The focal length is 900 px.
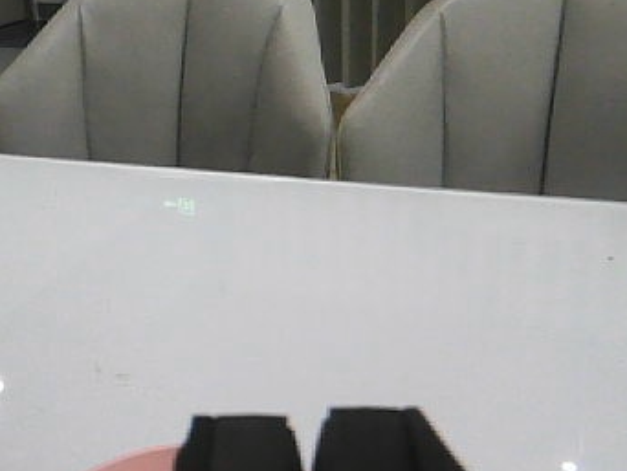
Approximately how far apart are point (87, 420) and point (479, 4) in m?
0.813

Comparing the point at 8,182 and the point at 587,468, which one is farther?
the point at 8,182

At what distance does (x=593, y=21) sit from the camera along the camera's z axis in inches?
43.84

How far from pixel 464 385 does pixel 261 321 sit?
6.26 inches

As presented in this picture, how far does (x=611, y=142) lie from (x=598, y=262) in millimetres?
402

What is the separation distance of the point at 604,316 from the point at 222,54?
0.720 meters

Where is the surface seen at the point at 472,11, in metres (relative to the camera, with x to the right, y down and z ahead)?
(0.200, -0.283, 1.150)

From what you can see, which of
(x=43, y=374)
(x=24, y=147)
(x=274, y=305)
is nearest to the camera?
(x=43, y=374)

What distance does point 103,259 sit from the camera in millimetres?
761

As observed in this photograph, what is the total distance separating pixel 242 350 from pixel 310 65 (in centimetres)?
60.8

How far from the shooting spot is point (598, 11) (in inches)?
43.83

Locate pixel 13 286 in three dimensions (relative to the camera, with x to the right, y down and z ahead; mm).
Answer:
(-239, 41, 715)

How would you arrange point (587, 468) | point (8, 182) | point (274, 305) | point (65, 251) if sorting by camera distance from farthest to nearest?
point (8, 182), point (65, 251), point (274, 305), point (587, 468)

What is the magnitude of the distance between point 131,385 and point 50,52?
2.524 feet

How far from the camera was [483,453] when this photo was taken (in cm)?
51.1

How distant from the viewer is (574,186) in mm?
1132

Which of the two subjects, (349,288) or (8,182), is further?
(8,182)

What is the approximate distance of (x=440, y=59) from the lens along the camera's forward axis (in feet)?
3.741

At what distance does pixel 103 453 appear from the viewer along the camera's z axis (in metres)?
0.512

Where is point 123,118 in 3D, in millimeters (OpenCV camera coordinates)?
(-267, -165, 1260)

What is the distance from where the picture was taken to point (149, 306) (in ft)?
2.225

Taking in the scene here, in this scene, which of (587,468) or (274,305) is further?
(274,305)

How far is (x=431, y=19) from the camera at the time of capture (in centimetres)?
115.2
